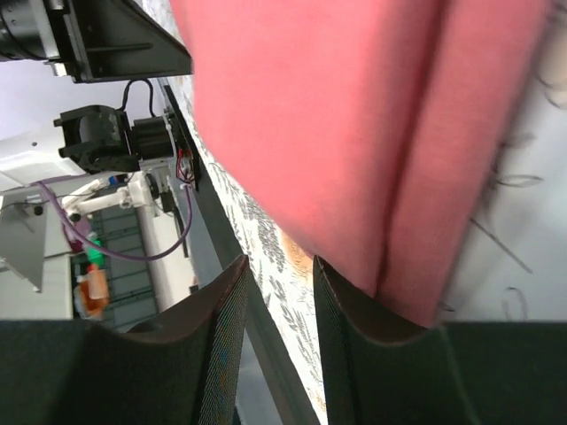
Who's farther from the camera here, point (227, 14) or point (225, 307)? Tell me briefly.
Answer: Point (227, 14) is further away.
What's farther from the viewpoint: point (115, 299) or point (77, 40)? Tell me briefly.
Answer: Point (115, 299) is deeper.
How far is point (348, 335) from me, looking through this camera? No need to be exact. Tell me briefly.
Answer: Somewhere near 69 mm.
